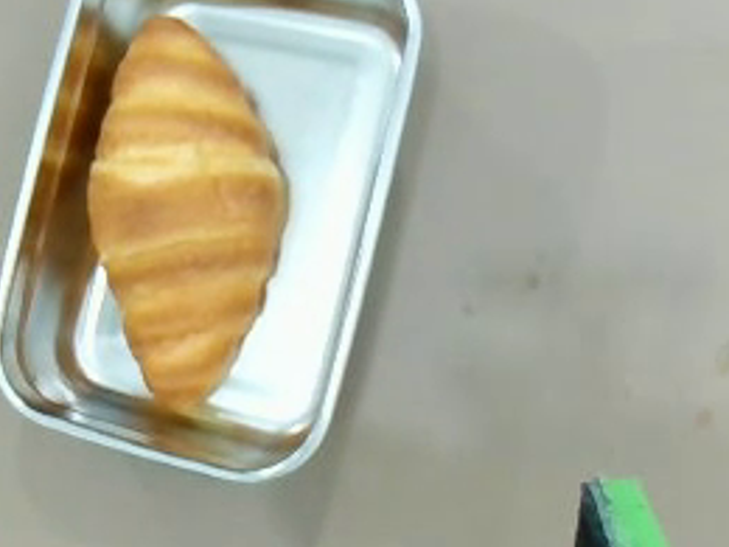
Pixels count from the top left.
Operator: Taking 10 in as the threshold, is the spot at pixel [74, 424] beyond it from the camera? Answer yes or no.
Robot: Yes
Operator: Taking 7 in as the threshold, is the spot at pixel [211, 419] beyond it from the camera? Answer yes or no.
Robot: Yes
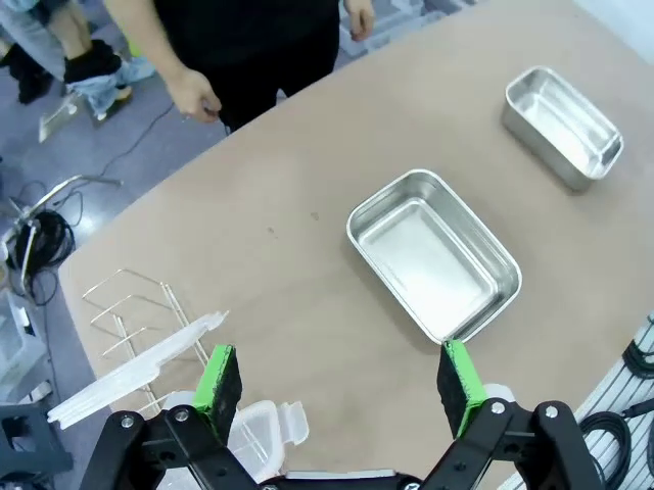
Operator: Taking 10 in as the threshold, is the spot at pixel [323, 357] beyond it from the camera? Answer yes or no.
Robot: Yes
Operator: Taking 11 in as the threshold, is the spot at pixel [410, 50] beyond it from the camera? Answer yes or no.
Robot: Yes
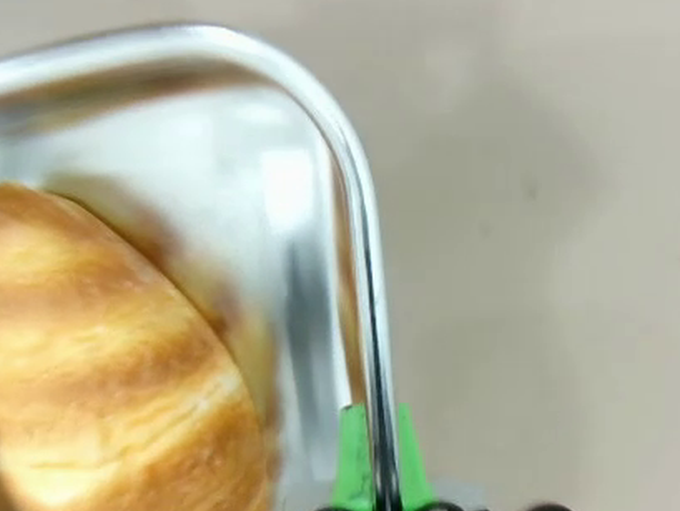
Operator: Taking 20 in as the threshold, is the spot at pixel [577, 488] beyond it from the camera? Answer yes or no.
Robot: No
Operator: Taking 4 in as the threshold, is the spot at pixel [522, 64] beyond it from the camera? Answer yes or no.
Robot: Yes
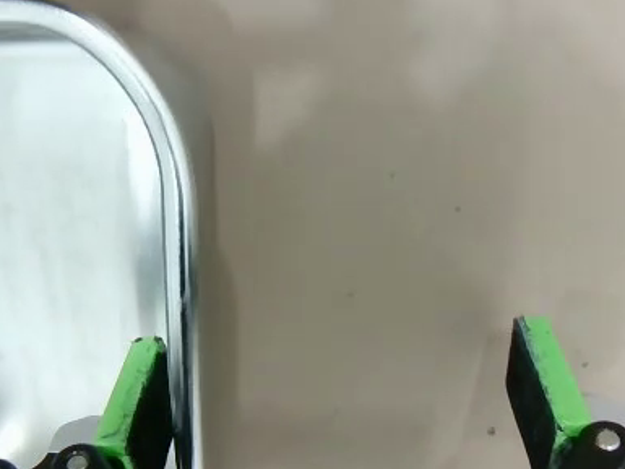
Operator: Taking 2.7 in as the threshold, is the spot at pixel [67, 88] beyond it from the camera? Answer yes or no.
Robot: Yes
Operator: Taking 8 in as the threshold, is the spot at pixel [382, 253] beyond it from the camera? Answer yes or no.
Robot: No
